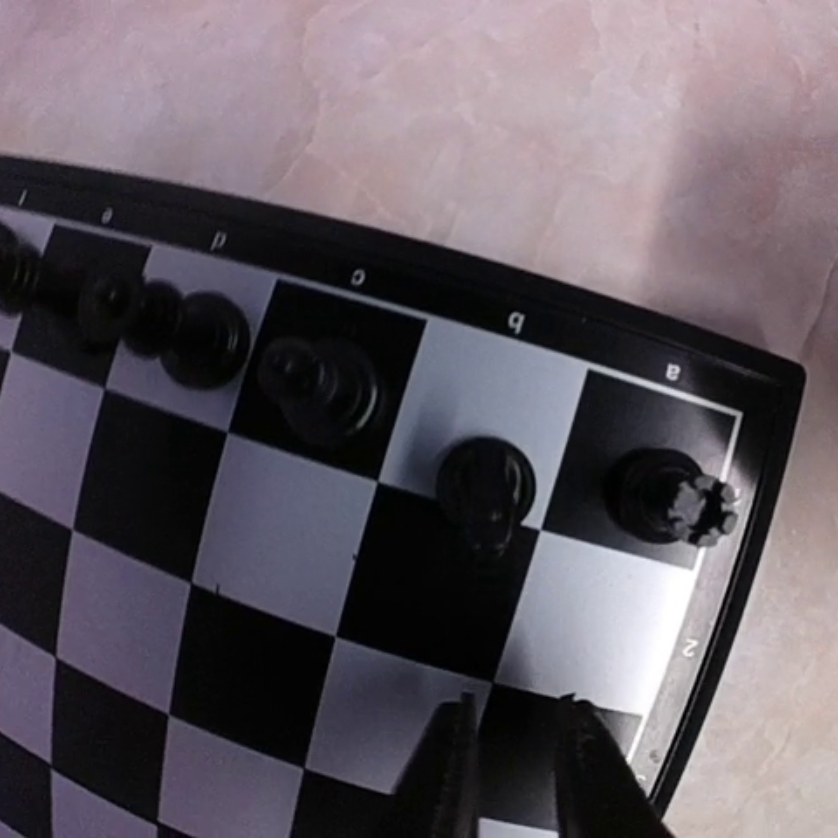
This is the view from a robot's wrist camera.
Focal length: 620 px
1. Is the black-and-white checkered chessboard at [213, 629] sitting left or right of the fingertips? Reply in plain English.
Compared with the jaws, the black-and-white checkered chessboard at [213, 629] is off to the left.
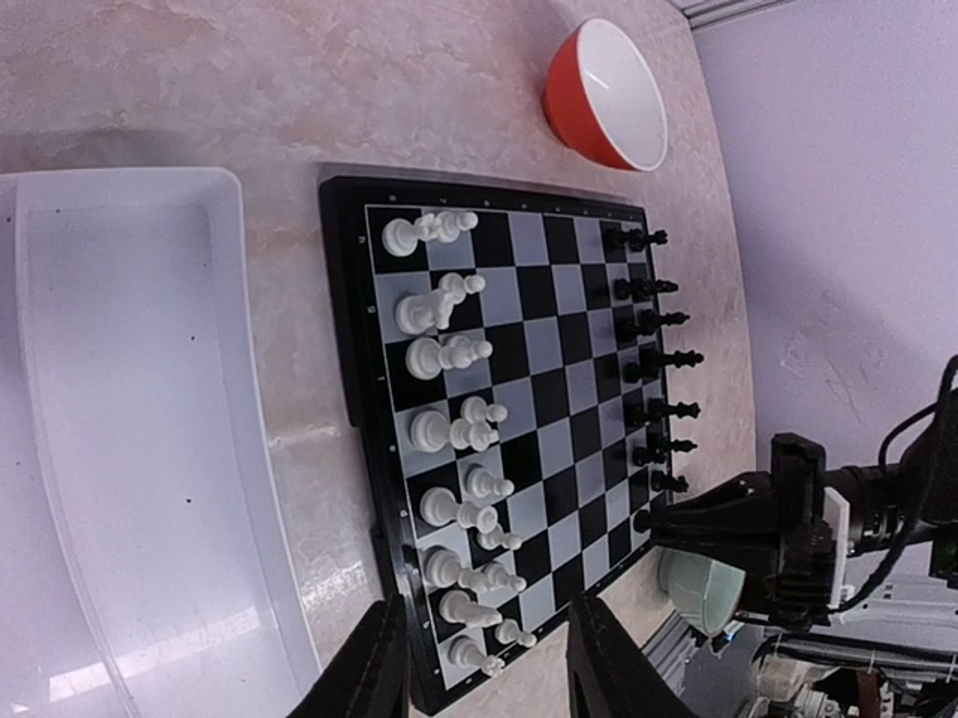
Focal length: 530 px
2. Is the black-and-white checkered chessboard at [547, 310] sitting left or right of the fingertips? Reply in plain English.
Compared with the jaws, the black-and-white checkered chessboard at [547, 310] is off to the right.
